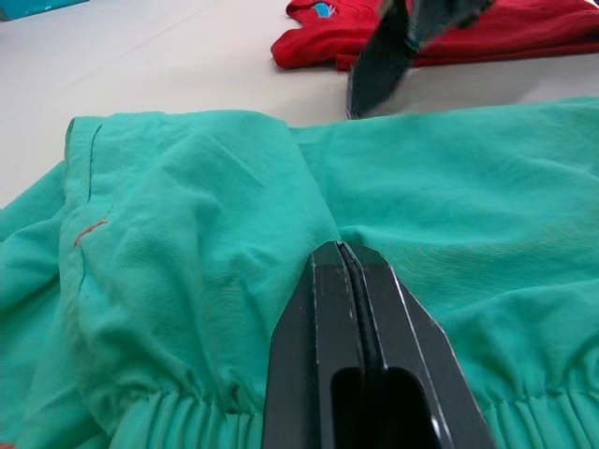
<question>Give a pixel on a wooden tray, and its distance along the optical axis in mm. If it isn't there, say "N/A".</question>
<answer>N/A</answer>
<question>Give the pixel coordinates of any fabric. If it isn't there, say "N/A".</question>
<answer>x=235, y=186</answer>
